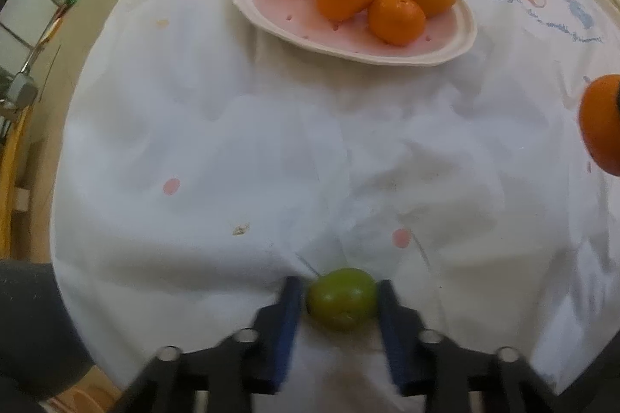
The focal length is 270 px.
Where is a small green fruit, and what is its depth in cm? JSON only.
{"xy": [342, 297], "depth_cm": 10.6}
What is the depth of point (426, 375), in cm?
6.4
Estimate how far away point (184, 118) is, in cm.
13.0
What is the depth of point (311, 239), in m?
0.127
